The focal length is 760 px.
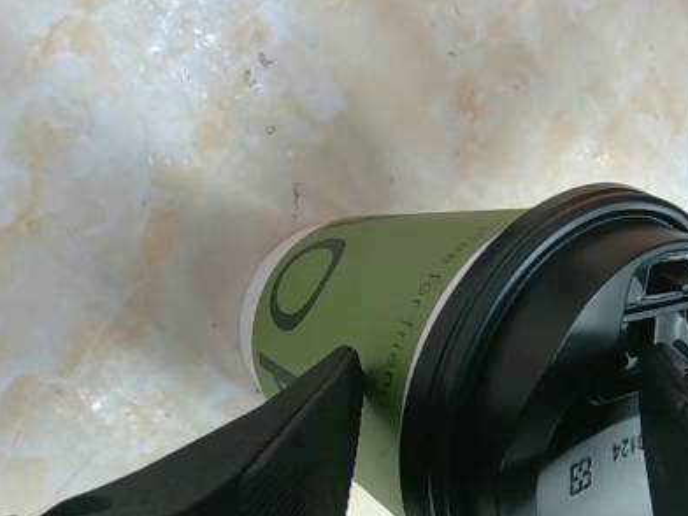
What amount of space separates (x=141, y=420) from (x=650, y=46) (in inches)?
9.54

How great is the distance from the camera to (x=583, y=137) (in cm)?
29.0

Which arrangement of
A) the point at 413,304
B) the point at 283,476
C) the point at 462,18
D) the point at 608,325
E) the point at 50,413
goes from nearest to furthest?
the point at 283,476 → the point at 608,325 → the point at 413,304 → the point at 50,413 → the point at 462,18

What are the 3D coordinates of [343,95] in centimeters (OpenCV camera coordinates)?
(0.1, -4.9, 23.4)

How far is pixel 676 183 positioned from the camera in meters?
0.33

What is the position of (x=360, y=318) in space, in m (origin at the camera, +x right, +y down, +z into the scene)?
(0.004, 0.013, 0.164)

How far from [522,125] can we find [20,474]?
0.19 m

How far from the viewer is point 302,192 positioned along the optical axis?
0.759ft

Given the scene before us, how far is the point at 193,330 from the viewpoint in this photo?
220 millimetres

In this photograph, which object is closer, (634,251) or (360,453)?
(634,251)

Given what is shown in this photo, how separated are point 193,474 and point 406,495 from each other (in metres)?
0.06

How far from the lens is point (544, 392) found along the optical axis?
0.12 m

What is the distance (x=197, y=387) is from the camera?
0.728ft

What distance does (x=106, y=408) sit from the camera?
21.0 centimetres

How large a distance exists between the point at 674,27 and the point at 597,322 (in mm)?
242

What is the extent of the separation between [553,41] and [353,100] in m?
0.09

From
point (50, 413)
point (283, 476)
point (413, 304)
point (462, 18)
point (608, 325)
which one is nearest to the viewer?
point (283, 476)

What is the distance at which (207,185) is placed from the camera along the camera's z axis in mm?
217

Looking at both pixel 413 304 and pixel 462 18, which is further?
pixel 462 18

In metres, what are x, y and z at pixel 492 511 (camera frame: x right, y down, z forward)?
(0.025, 0.042, 0.123)

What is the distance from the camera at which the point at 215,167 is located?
0.714 feet

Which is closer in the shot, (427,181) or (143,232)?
(143,232)

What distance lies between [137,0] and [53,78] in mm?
28
